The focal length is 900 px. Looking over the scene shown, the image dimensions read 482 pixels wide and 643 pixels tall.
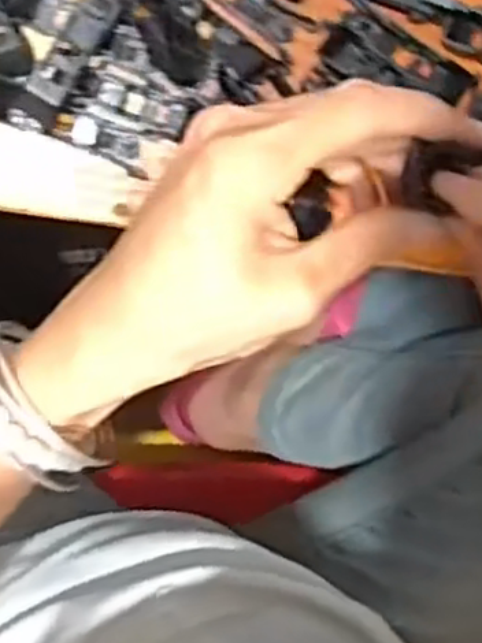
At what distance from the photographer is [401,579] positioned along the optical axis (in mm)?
440

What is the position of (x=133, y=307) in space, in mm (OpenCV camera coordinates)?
(-31, -5, 265)

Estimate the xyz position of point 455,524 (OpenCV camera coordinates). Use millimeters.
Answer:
(98, 91, 416)

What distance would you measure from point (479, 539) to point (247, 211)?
22.8 centimetres

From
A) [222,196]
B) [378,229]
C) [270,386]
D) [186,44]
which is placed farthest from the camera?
[270,386]

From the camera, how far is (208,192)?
247mm

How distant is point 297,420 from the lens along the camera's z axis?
22.71 inches

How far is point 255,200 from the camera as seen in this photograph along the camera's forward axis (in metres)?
0.25

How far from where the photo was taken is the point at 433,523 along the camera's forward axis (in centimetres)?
42.6

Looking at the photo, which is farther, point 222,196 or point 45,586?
point 45,586

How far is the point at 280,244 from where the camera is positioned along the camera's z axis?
26.2 centimetres

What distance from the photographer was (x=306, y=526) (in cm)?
49.7

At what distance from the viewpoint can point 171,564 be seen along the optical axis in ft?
1.35

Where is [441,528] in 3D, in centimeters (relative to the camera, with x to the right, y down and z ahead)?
(9.3, 9.4, 42.3)

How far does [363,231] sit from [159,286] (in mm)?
64

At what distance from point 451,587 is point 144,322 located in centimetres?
23.0

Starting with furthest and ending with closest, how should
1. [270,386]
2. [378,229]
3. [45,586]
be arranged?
[270,386] → [45,586] → [378,229]

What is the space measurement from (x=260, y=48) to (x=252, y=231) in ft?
0.49

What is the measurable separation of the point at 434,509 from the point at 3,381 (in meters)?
0.22

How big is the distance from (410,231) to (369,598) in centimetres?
23.9

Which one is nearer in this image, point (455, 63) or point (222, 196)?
point (222, 196)

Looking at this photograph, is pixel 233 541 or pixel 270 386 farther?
pixel 270 386

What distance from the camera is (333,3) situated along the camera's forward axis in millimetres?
375
